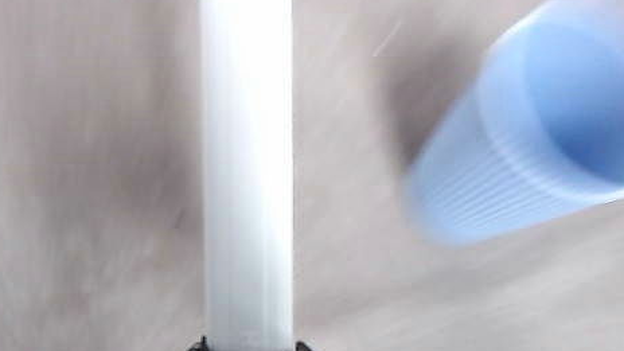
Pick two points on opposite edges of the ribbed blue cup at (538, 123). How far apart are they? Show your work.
True size ≈ 7.7 cm
Opposite edges: (511, 28), (565, 213)
Apparent size = √((565 − 511)² + (213 − 28)²) = 193 px
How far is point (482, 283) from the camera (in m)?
0.333
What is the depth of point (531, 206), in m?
0.255
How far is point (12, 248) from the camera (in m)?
0.294
